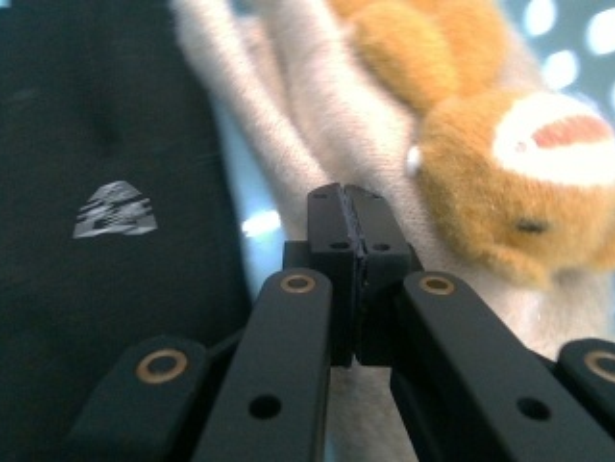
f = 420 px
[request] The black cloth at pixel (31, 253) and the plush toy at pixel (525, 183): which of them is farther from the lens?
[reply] black cloth
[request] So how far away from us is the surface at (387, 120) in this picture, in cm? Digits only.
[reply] 9.2
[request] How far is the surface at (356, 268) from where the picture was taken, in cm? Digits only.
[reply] 7.1
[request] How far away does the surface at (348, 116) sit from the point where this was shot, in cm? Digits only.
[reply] 9.5
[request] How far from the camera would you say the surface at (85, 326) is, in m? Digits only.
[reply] 0.094
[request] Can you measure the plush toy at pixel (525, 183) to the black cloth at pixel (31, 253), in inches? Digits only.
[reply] 4.1
